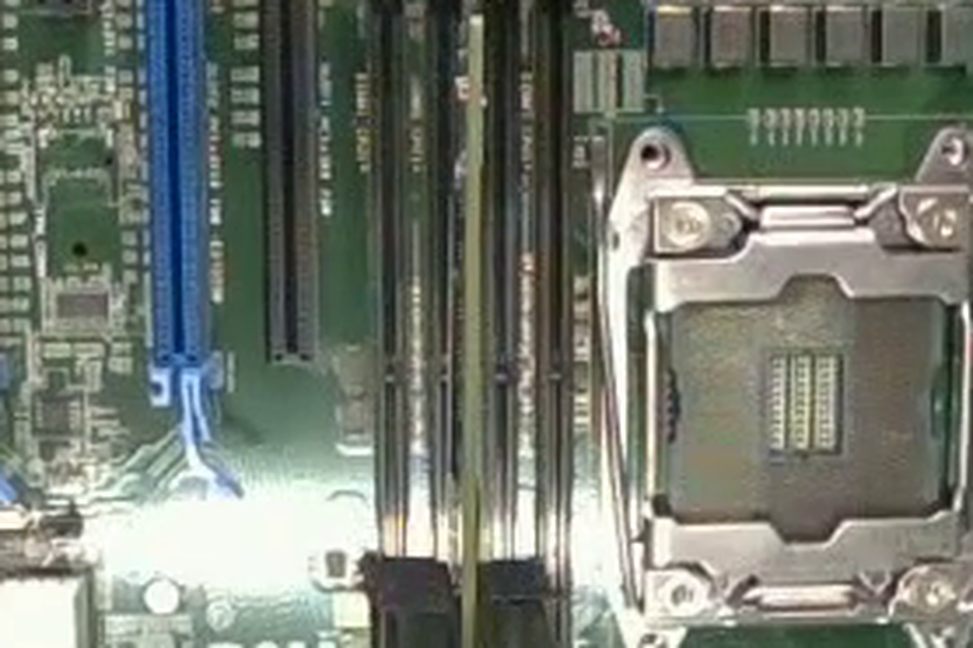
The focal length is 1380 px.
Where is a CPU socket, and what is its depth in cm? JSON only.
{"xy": [806, 425], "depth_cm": 25.9}
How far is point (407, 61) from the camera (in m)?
0.254
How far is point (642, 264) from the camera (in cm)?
25.6
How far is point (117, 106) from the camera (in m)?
0.256
